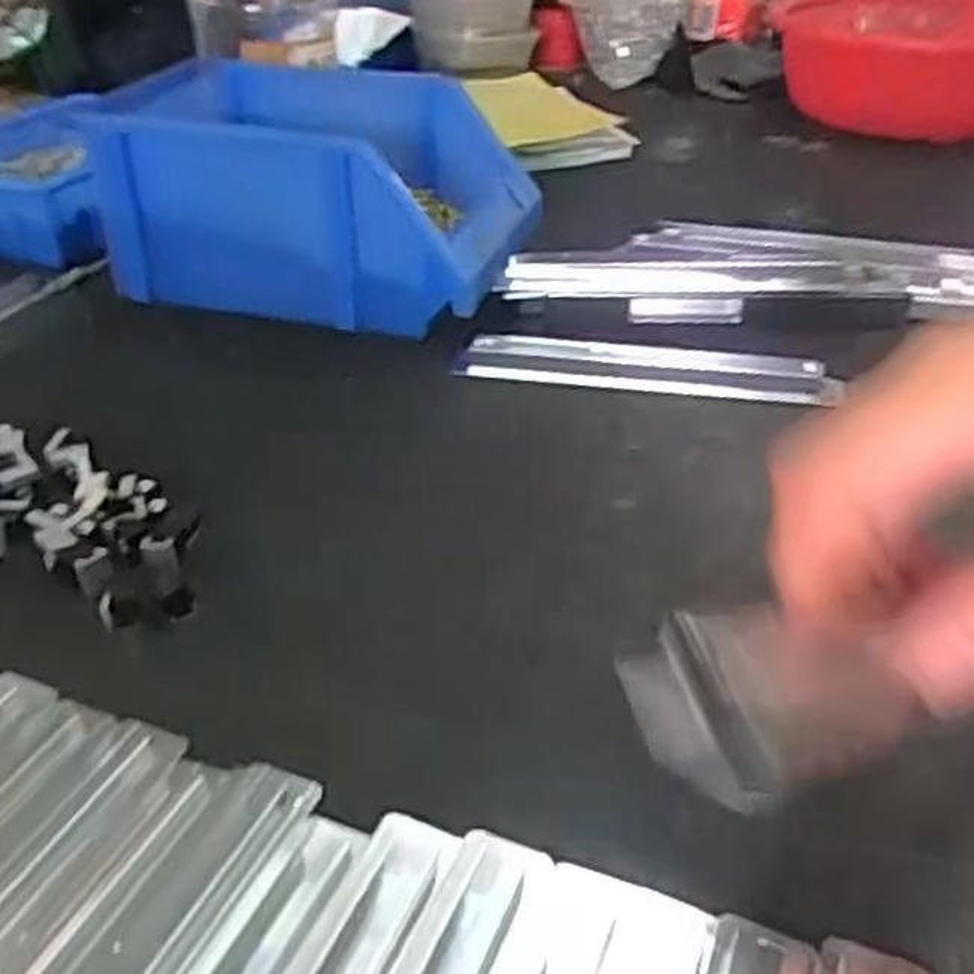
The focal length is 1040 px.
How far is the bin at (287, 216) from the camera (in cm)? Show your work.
Edges: (93, 171), (542, 202)
Real size: about 27.7 cm
Size in the image = sqrt((542 - 93)^2 + (202 - 171)^2) = 450 px
Depth = focal length * real size / size in the image = 1040 * 27.7 / 450 = 64.0 cm
